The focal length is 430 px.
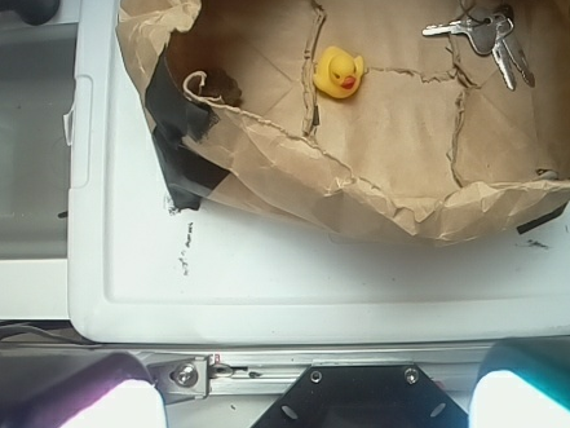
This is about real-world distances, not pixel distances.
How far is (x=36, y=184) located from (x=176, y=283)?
188 millimetres

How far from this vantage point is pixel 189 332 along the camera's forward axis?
0.29m

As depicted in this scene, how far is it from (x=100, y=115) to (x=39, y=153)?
0.11m

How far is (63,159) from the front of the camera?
1.263 feet

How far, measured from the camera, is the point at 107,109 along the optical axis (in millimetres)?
317

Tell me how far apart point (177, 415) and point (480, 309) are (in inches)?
8.59

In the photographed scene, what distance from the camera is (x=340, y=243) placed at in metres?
0.29

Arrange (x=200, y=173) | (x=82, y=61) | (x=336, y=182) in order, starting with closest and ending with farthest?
(x=336, y=182) < (x=200, y=173) < (x=82, y=61)

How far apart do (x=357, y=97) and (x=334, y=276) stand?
0.410 feet

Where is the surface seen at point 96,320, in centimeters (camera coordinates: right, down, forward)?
(-13.3, 7.4, 29.7)

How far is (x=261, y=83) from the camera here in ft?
0.99

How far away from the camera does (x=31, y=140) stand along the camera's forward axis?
38.9 centimetres

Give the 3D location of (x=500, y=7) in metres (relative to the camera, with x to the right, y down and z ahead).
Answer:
(0.152, -0.147, 0.291)

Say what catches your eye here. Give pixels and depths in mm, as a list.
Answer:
- duck (339, 73): 276 mm
- keys (482, 26): 292 mm

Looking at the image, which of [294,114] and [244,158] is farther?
[294,114]

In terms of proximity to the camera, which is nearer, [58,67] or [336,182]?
[336,182]

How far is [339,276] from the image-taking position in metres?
0.29

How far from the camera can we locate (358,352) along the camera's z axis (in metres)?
0.28
